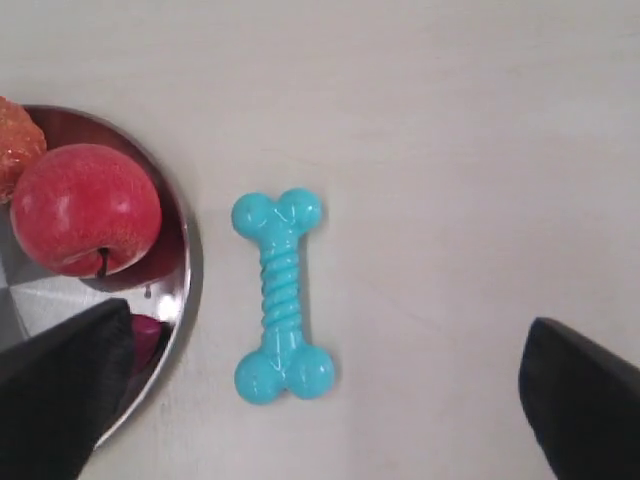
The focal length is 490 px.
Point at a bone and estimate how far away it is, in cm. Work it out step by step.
Location: (282, 296)
Edge pixels: (271, 198), (286, 390)
Apparent span = sqrt((286 - 271)**2 + (390 - 198)**2) = 193 px
True span ~ 12.0 cm
Distance from the camera = focal length * true span / apparent span = 490 * 12.0 / 193 = 30.5 cm
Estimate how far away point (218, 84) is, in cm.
37.9
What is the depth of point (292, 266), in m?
0.313
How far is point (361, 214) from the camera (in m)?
0.341
